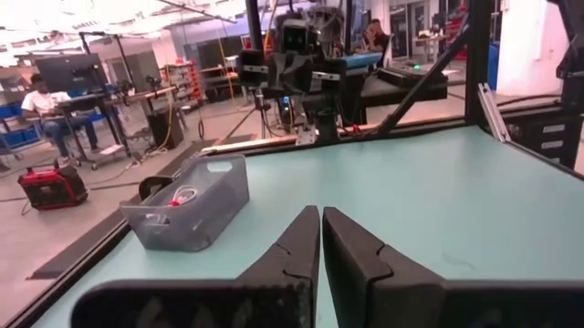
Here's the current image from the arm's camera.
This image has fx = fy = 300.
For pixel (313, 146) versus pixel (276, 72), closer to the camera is pixel (276, 72).
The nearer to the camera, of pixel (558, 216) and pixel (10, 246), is pixel (558, 216).
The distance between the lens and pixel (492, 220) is 42 centimeters.
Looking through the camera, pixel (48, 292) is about 40 centimeters away.
